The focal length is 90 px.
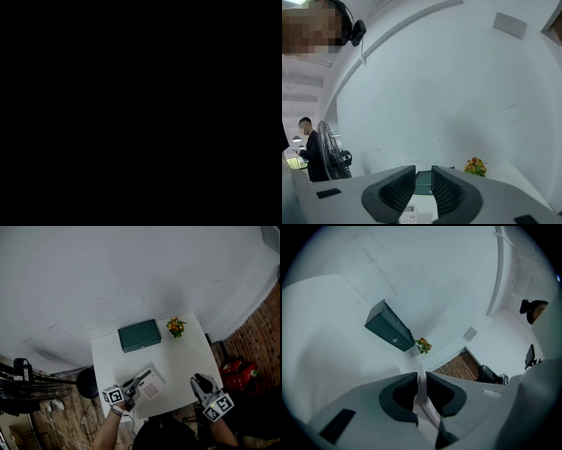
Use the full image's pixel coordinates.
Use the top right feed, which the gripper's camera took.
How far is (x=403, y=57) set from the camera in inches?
27.82

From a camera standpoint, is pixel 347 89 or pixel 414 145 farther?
pixel 347 89

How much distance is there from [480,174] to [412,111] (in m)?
0.533

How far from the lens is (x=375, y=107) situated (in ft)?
2.597

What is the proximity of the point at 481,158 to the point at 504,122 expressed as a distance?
0.249m

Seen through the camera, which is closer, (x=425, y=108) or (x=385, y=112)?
(x=425, y=108)

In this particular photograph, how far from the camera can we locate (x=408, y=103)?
632 mm

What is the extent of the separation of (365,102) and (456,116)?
35.61 inches

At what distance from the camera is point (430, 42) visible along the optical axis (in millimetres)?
617

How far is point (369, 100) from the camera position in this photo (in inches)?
32.78

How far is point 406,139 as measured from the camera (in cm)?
61.7

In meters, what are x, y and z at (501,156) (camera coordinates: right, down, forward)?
(0.466, 0.246, 0.355)

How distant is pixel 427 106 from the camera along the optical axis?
22.61 inches

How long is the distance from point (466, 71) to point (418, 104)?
0.376 metres

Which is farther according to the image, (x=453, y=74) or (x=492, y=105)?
(x=453, y=74)

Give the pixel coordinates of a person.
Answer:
(308, 147)

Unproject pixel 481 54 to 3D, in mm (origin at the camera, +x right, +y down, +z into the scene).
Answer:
(378, -388, 462)

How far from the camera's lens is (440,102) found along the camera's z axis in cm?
54.2
